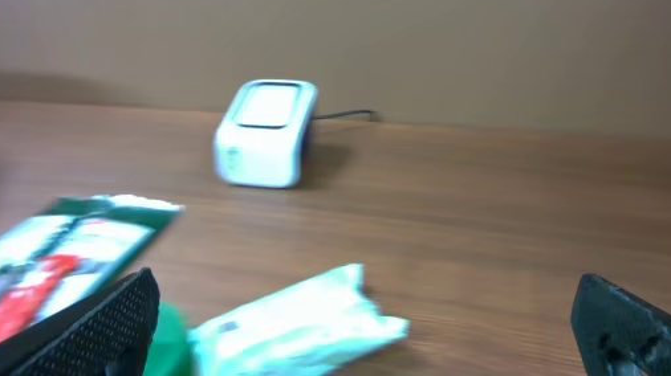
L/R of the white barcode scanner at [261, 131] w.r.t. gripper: left
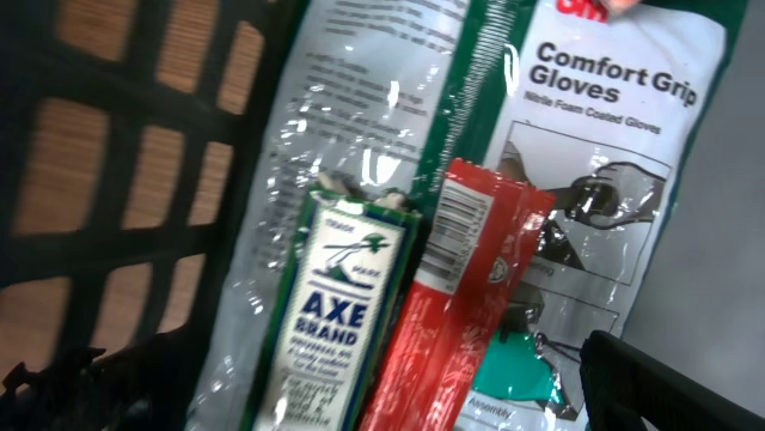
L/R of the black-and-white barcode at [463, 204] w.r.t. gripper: right
